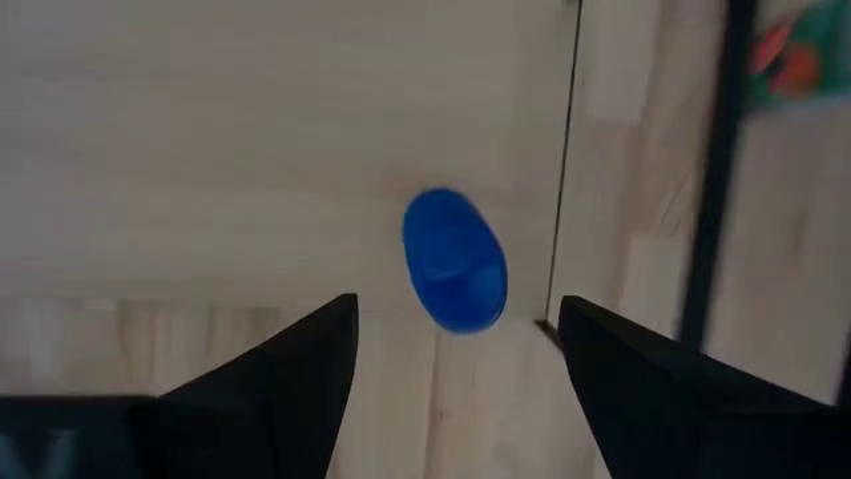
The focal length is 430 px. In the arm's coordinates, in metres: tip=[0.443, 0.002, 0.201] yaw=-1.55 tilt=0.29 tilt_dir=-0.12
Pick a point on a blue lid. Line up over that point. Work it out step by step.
Blue lid: pixel (455, 260)
Spot straight below the gripper: (447, 280)
Error right in the picture ≈ 0.004 m
Error up in the picture ≈ 0.008 m
Picture right, in the arm's axes = (cos(yaw), sin(yaw)) = (cos(-1.55), sin(-1.55)) = (0.021, -1.000)
Picture up, in the arm's axes = (-sin(yaw), cos(yaw)) = (1.000, 0.021)
Move = error right × picture right + error up × picture up = 0.004 × (0.021, -1.000) + 0.008 × (1.000, 0.021) = (0.008, -0.004) m
Target = tip + move = (0.443, 0.002) + (0.008, -0.004) = (0.451, -0.002) m
Distance to move = √(0.008² + (-0.004)²) = 0.009 m
Lined up before moving (within 0.02 m)? 0.009 < 0.02, so yes
